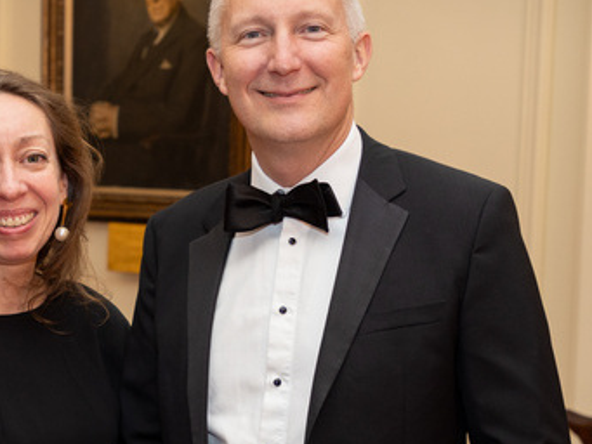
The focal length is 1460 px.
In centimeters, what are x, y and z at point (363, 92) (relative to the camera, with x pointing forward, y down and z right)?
(458, -40, 21)

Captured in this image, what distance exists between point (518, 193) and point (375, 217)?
2.28 m

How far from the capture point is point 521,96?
14.1 ft

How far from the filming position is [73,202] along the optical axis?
2435 millimetres

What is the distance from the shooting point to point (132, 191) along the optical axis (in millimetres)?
5110

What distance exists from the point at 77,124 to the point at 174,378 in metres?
0.50

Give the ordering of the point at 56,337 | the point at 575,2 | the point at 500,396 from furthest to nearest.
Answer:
the point at 575,2 > the point at 56,337 > the point at 500,396

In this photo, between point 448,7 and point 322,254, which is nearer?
point 322,254

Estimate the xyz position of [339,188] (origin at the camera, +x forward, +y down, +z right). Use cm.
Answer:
(215, -5, 6)

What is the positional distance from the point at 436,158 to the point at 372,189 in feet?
7.66

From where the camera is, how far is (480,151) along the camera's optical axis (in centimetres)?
438

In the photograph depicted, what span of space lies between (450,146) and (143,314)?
7.47ft

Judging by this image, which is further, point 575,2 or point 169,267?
point 575,2

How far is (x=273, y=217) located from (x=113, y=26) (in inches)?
126

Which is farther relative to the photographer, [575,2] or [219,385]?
[575,2]

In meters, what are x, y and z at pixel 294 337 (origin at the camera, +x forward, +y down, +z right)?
(2.05, 0.16, 0.00)

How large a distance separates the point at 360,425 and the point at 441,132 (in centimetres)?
253

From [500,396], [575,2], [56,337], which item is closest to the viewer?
[500,396]

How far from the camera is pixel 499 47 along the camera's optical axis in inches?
171

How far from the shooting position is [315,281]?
209 cm

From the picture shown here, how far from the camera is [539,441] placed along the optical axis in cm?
198

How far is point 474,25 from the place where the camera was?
173 inches

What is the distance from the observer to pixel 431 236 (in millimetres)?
2061
